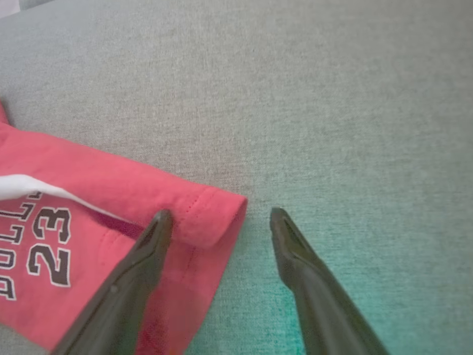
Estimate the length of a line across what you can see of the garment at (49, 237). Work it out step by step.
True size: about 9.7 cm
Endpoints: (22, 333), (76, 144)
Size in the image = sqrt((76 - 22)^2 + (333 - 144)^2) = 197 px
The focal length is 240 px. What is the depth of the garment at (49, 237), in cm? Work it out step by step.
Distance = focal length * true size / size in the image = 240 * 9.7 / 197 = 11.8 cm
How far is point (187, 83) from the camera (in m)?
0.164
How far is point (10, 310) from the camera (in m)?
0.112
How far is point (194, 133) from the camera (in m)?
0.148
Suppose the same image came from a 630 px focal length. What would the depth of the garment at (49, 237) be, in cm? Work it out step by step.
Distance = focal length * true size / size in the image = 630 * 9.7 / 197 = 31.0 cm
